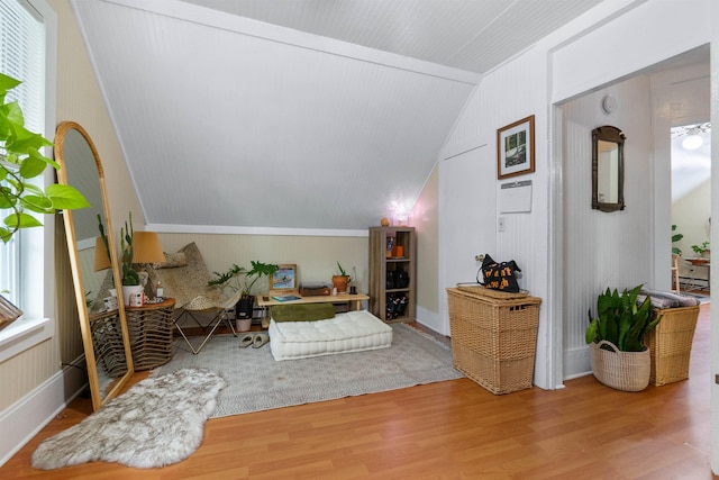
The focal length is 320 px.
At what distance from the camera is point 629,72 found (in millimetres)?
1902

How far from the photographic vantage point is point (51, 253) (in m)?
1.89

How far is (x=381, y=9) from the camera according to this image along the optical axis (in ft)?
7.18

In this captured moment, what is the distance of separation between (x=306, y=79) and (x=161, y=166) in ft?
5.53

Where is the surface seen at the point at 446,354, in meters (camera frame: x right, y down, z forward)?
(0.80, 1.05, 2.96)

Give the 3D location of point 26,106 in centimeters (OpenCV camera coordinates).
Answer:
(-185, -74, 180)

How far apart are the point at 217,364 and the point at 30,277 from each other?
1.38 meters

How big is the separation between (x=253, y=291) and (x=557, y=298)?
3.24 metres

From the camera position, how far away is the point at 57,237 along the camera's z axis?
200 centimetres

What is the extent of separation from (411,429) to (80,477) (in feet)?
5.21

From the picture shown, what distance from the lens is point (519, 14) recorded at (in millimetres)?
2172

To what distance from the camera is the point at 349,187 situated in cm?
383

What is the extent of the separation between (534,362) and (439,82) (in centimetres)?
252

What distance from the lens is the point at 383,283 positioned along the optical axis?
13.2 feet

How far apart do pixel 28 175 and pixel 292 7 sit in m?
1.92

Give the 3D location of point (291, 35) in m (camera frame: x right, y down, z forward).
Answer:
(-0.52, -1.56, 2.47)

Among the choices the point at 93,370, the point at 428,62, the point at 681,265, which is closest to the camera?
the point at 93,370

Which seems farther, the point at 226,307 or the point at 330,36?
the point at 226,307

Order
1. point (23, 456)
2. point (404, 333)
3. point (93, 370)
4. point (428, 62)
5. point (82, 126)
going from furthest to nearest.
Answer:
point (404, 333) → point (428, 62) → point (82, 126) → point (93, 370) → point (23, 456)

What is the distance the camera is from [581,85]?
7.11 ft

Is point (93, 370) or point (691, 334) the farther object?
point (691, 334)

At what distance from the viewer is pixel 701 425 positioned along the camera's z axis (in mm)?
1880

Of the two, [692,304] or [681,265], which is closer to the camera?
[692,304]
